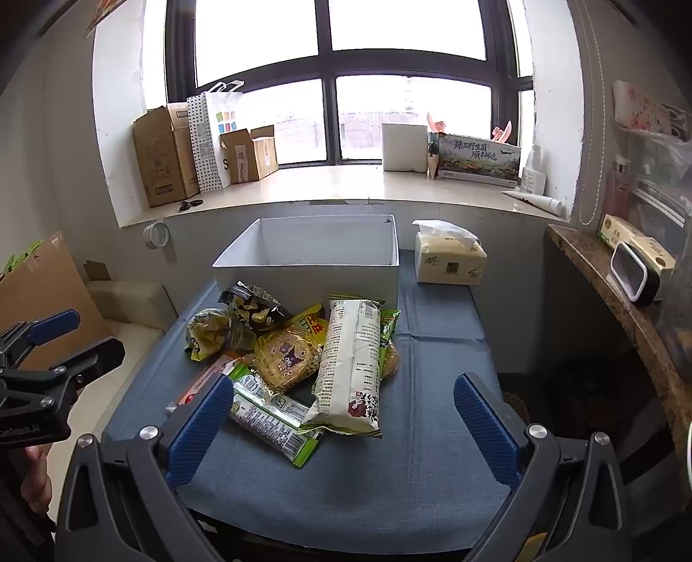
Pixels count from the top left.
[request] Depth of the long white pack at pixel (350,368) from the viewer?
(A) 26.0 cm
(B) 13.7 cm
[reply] (A) 26.0 cm
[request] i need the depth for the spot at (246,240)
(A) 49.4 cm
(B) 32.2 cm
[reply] (A) 49.4 cm
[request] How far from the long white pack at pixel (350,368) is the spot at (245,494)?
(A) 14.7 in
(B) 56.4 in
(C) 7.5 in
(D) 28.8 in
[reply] (C) 7.5 in
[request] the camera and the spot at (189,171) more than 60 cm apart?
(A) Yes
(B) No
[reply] (A) Yes
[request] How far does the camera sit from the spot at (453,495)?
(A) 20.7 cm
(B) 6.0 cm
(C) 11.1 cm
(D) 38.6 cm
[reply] (A) 20.7 cm
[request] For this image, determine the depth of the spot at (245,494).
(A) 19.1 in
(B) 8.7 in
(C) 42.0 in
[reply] (B) 8.7 in
